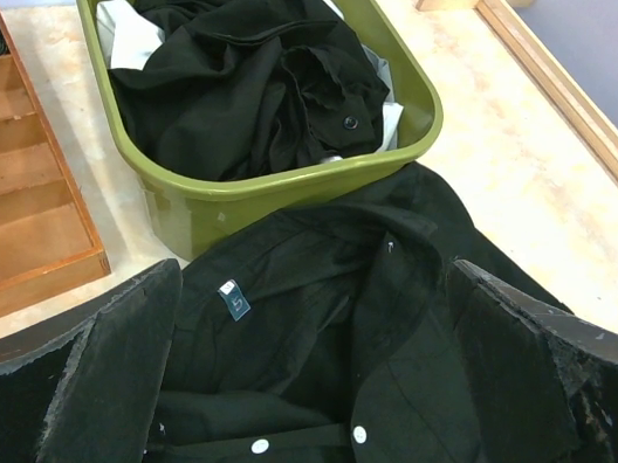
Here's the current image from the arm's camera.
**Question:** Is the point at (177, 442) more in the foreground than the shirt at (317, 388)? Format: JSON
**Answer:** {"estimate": true}

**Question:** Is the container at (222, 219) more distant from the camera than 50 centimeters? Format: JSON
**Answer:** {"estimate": false}

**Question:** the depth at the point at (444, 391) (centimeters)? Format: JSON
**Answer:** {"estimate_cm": 40.0}

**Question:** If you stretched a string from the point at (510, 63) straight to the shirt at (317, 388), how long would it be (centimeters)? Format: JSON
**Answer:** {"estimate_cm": 66.8}

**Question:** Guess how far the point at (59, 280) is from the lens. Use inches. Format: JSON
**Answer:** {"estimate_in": 15.4}

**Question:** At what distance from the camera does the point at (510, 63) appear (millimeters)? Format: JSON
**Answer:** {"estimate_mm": 762}

